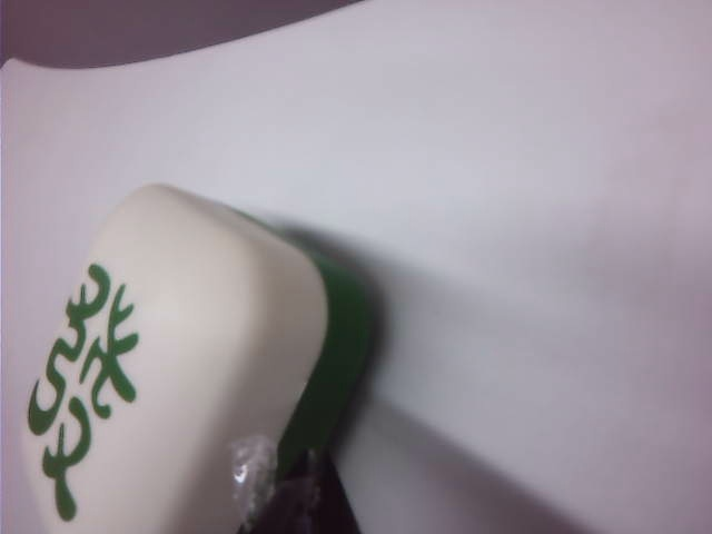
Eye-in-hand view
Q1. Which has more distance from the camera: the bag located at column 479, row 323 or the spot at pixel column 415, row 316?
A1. no bag in this image

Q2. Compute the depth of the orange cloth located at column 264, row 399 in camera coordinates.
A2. no orange cloth visible

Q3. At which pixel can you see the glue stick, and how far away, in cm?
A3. not visible

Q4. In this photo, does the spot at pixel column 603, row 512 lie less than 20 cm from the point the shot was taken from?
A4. yes

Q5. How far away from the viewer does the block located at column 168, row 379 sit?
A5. 10.8 cm

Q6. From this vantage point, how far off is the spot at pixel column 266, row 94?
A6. 24.7 cm

